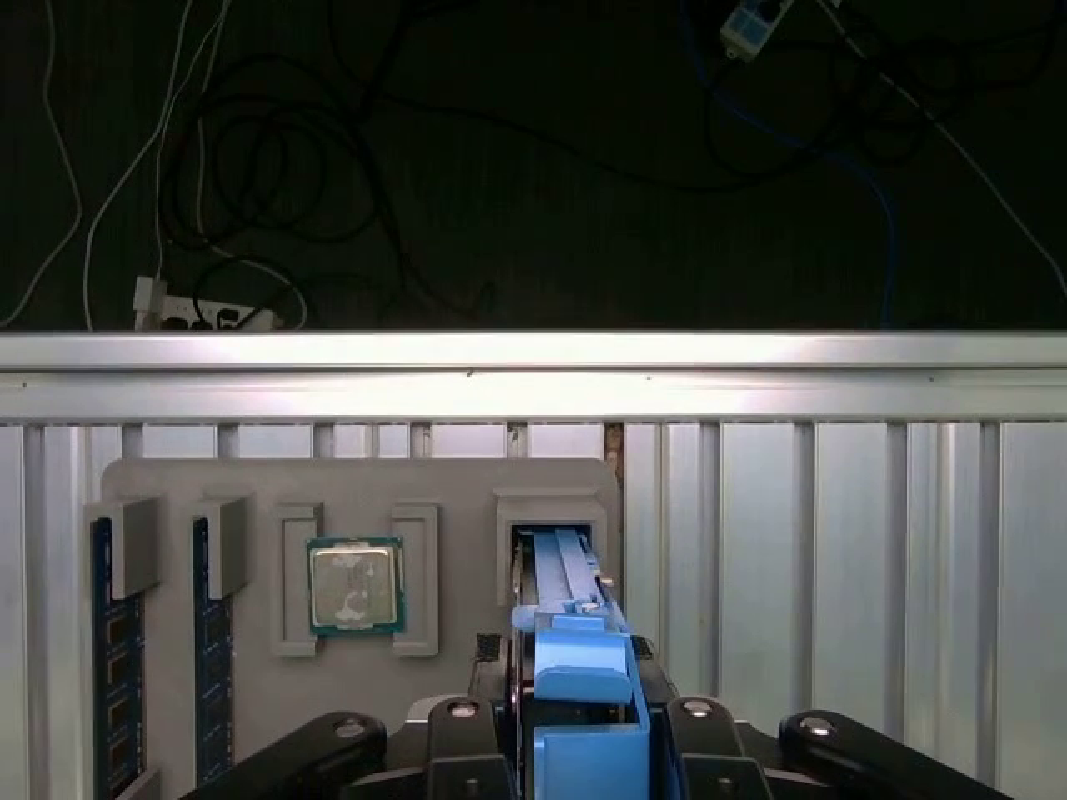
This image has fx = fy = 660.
> Checking: how far is the processor chip near column 354, row 584 from my camera right now? Use inches.
Roughly 9.9 inches.
> the processor chip near column 354, row 584 how wide
Use inches.
Roughly 1.4 inches.
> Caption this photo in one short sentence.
A black gripper holds a blue part at a grey fixture containing computer components.
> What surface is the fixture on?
A ribbed metal bench
> Tell me the distance from the viewpoint to the thing near column 566, row 575. Use inches.
Roughly 7.3 inches.
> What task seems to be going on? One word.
Assembly
